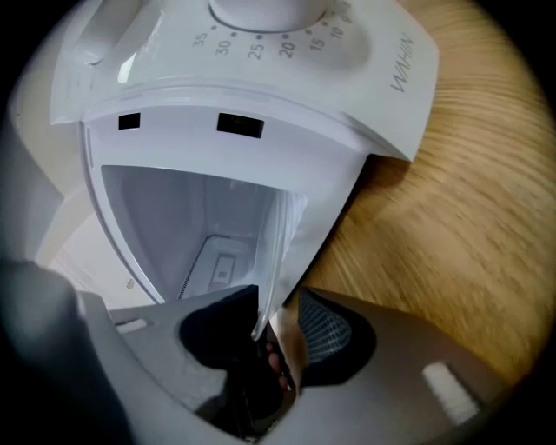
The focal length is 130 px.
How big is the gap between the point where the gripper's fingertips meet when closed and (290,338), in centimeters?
13.1

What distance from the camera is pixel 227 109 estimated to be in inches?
1.85

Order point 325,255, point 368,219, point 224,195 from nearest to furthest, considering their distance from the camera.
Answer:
point 368,219
point 325,255
point 224,195

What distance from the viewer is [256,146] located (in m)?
0.061

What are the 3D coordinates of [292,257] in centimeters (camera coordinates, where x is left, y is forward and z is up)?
(-1.3, 12.3, -3.5)

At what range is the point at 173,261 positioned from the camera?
0.679 ft

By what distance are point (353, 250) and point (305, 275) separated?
8.1 centimetres

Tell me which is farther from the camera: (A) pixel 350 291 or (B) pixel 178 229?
(B) pixel 178 229

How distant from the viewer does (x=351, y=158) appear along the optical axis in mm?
66

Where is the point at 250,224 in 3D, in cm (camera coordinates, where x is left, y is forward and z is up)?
(8.4, 38.9, -1.1)

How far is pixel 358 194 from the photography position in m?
0.094

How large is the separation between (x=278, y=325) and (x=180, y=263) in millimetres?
234

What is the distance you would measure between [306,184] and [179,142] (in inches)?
3.01

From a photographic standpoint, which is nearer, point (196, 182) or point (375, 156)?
point (375, 156)

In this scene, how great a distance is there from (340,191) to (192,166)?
0.091m

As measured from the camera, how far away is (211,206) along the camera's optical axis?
1.086 ft

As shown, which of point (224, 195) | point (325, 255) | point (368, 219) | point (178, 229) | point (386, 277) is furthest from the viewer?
point (224, 195)

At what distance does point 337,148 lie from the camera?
62 mm

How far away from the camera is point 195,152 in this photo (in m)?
0.060

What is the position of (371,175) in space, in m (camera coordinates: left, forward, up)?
(-0.069, 0.082, 0.034)

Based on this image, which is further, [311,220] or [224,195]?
[224,195]

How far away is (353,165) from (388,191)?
29mm

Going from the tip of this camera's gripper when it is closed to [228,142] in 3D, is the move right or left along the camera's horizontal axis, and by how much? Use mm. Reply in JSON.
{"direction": "left", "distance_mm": 19}

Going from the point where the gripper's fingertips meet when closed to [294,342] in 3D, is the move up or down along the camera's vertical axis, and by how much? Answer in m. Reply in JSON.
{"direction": "down", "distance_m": 0.115}

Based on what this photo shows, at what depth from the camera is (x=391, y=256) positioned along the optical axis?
2.37 inches

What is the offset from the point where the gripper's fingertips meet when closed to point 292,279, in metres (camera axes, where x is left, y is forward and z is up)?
(-0.022, 0.030, -0.012)

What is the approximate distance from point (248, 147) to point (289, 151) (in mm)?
21
